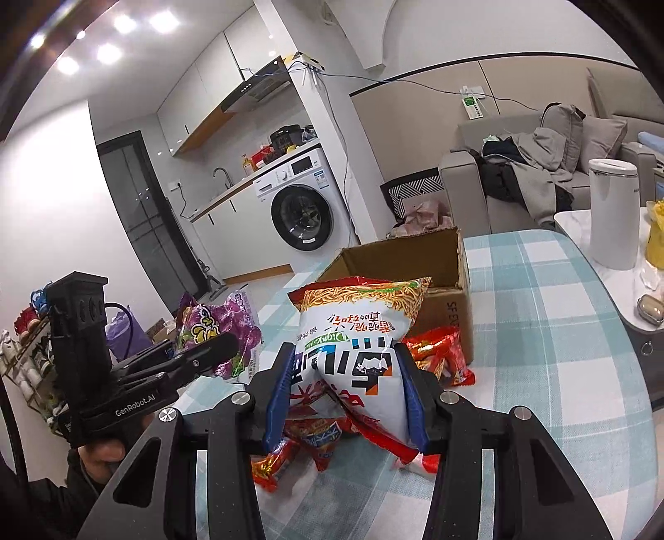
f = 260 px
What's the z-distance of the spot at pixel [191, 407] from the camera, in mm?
387
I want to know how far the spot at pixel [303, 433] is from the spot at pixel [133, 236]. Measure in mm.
2949
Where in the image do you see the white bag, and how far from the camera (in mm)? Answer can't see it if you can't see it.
[367, 374], 96 millimeters
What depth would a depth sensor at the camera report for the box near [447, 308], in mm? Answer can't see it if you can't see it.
241
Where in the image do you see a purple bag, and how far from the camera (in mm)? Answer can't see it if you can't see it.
[223, 323], 190 millimeters
